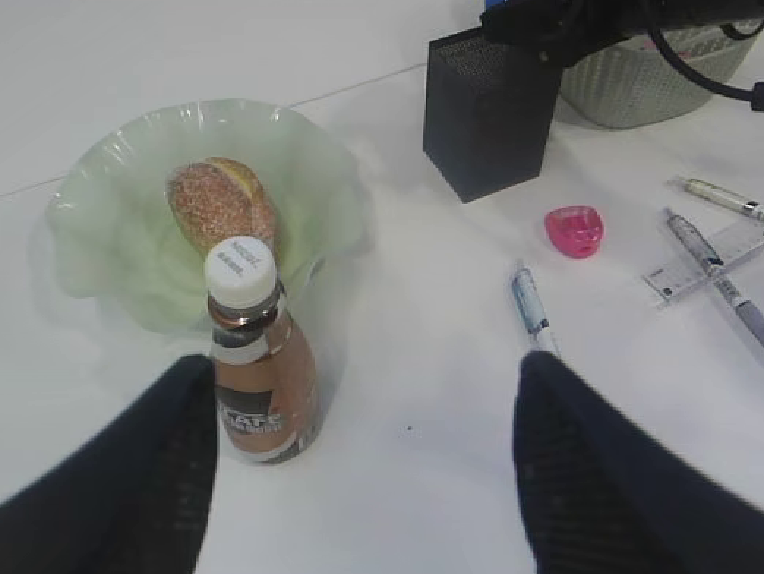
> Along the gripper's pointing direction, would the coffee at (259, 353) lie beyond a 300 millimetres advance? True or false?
False
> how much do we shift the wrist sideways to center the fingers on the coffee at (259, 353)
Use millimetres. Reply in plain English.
The left-right offset of the coffee at (259, 353) with respect to the end effector is 50 millimetres left.
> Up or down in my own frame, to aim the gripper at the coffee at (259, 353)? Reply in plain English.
In the end effector's frame, pointing straight at the coffee at (259, 353) requires the gripper to move down.
